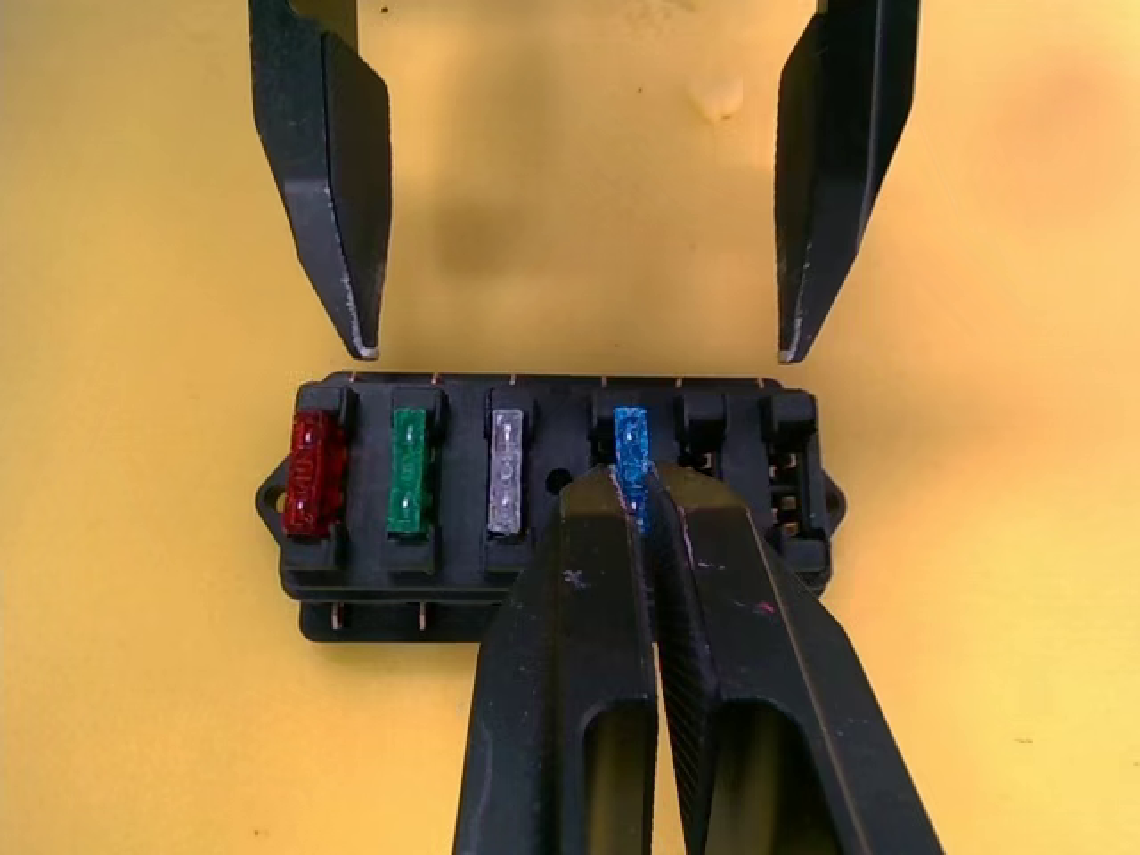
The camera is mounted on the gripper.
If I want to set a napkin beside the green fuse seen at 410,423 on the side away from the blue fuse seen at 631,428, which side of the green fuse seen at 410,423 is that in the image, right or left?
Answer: left
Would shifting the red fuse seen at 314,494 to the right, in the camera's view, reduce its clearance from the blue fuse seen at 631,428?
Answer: yes
